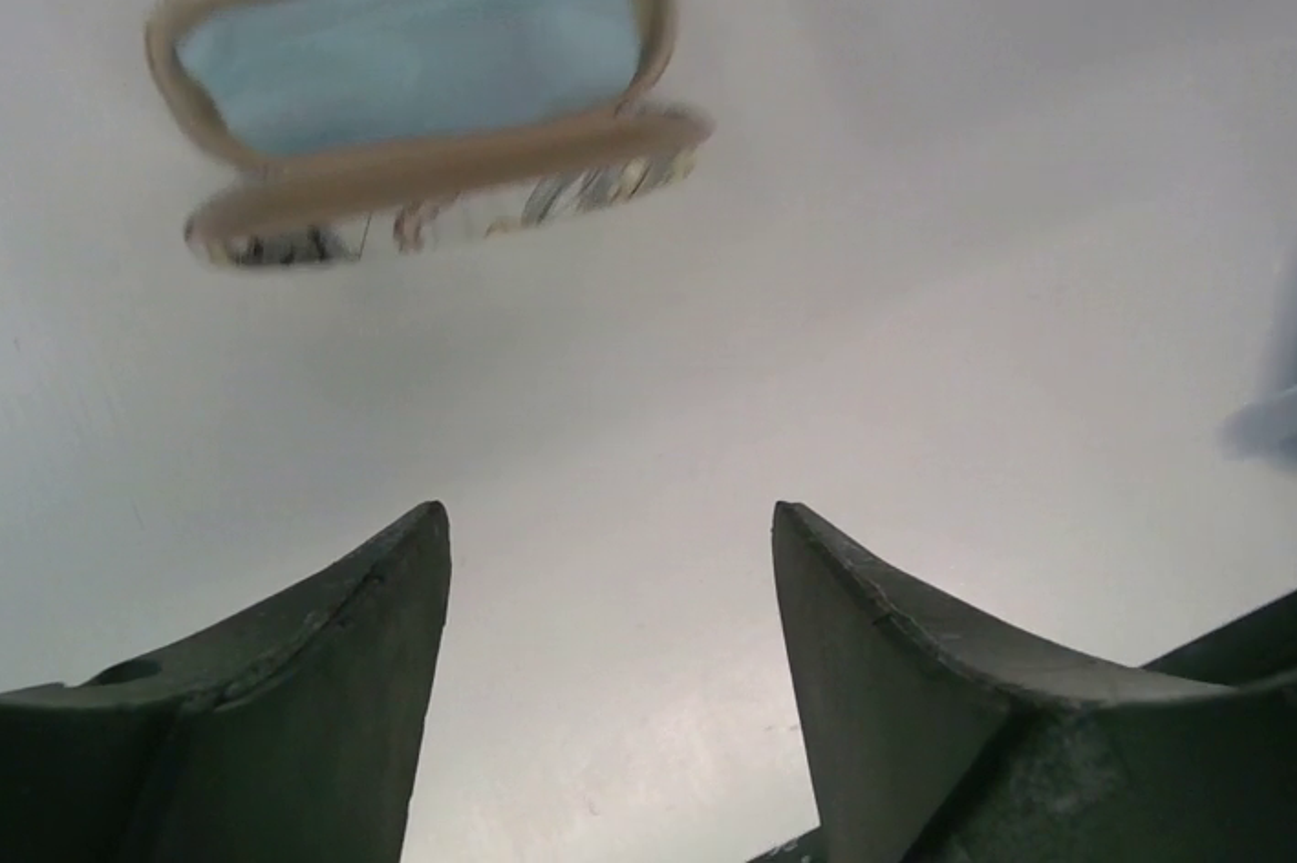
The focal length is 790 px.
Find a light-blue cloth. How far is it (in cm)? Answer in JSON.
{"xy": [359, 63], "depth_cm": 24.4}
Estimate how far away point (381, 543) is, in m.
0.119
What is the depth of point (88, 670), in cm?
25.5
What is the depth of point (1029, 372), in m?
0.286
